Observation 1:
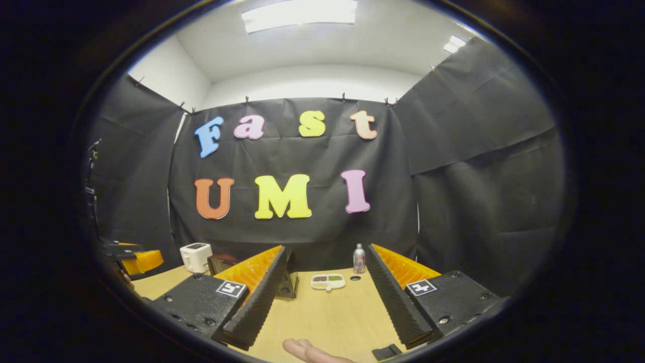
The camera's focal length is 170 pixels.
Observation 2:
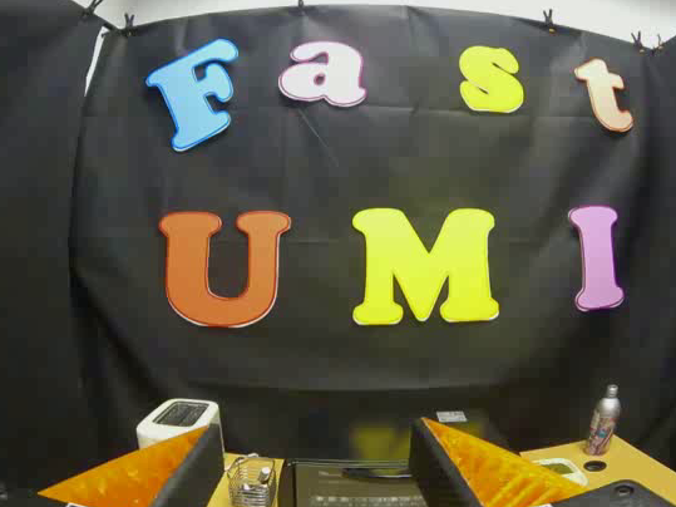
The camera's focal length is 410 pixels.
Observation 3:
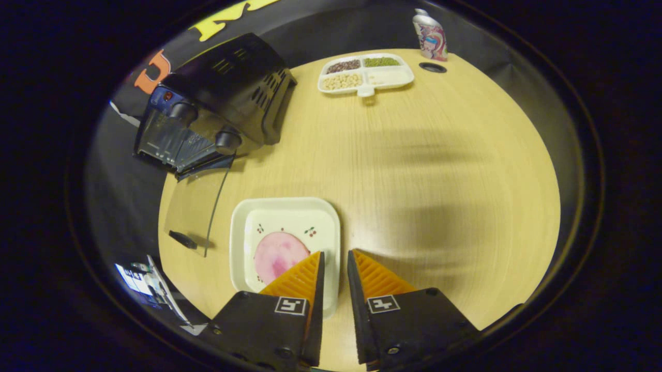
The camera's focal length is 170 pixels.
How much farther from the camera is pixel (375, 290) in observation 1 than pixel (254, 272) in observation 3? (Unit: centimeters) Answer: 34.4 centimetres
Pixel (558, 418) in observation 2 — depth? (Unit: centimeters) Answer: approx. 76.9 centimetres
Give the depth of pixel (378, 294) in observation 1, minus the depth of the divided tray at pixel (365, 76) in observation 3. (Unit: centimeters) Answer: 28.5 centimetres
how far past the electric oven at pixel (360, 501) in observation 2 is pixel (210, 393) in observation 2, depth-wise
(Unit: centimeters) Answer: approx. 33.2 centimetres
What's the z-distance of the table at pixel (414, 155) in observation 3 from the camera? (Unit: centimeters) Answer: approx. 15.3 centimetres
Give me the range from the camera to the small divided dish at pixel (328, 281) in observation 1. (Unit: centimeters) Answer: approx. 63.7 centimetres
